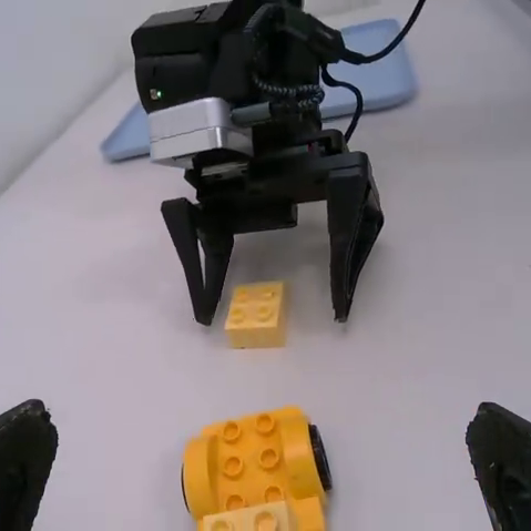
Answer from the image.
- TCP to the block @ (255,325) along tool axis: 0.140 m
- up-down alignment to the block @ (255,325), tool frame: down: 0.066 m
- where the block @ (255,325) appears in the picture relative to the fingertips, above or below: above
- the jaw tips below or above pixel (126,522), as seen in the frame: above
